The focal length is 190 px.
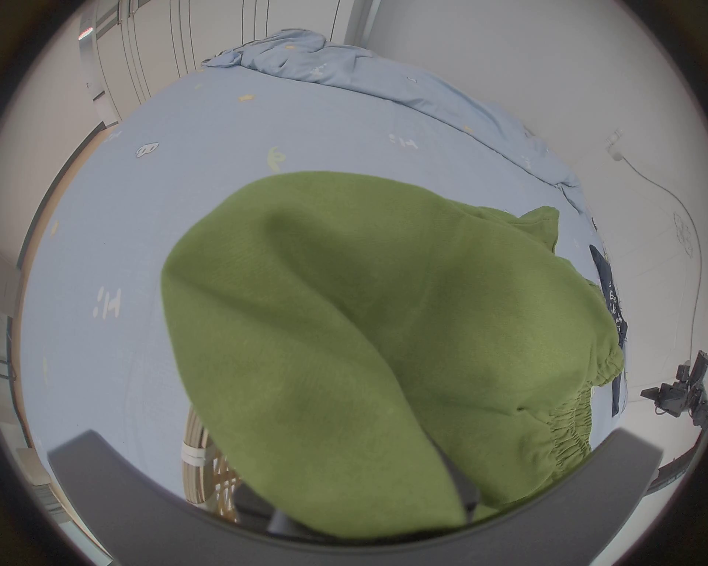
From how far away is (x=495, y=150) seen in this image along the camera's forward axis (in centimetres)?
37.2

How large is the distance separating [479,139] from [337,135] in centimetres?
40.7

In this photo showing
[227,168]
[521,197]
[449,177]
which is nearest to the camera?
[227,168]

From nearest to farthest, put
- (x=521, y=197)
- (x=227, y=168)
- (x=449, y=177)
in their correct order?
(x=227, y=168) → (x=449, y=177) → (x=521, y=197)

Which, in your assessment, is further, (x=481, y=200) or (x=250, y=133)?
(x=481, y=200)

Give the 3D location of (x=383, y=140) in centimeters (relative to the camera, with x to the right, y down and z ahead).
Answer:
(4.4, -21.7, 24.5)

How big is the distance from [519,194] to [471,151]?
14.1 centimetres

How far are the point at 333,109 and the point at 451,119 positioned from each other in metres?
0.302

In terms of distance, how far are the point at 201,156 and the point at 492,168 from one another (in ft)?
1.708

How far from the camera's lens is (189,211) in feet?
0.480

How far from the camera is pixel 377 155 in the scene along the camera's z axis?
0.226 meters

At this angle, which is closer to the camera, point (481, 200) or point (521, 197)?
point (481, 200)

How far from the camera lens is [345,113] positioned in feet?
0.842

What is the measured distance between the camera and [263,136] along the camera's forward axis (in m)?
0.200

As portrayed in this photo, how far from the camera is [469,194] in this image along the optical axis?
0.248m

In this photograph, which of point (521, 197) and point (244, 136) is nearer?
point (244, 136)

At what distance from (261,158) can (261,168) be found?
2.0cm

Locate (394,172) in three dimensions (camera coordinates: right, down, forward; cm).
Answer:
(5.1, -14.1, 22.0)

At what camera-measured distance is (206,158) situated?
0.563 ft

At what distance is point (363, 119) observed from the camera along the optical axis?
0.258 metres

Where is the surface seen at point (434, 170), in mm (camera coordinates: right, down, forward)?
(119, -169, 246)

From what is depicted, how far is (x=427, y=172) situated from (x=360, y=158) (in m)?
0.100

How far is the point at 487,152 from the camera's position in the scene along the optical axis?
1.133ft
